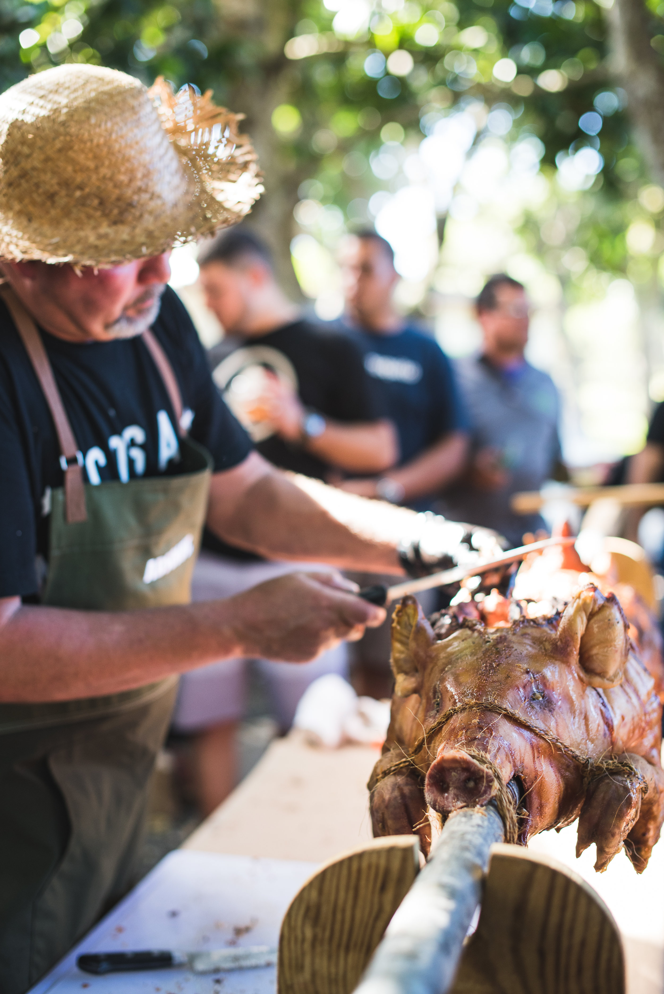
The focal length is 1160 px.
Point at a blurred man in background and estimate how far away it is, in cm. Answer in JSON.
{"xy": [292, 433], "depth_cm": 284.9}
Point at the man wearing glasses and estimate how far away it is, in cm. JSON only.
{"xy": [506, 417], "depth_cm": 339.8}
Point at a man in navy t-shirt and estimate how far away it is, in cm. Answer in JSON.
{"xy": [409, 409], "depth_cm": 327.0}
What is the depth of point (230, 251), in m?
2.88
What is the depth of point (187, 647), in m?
1.69
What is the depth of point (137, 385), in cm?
184.9
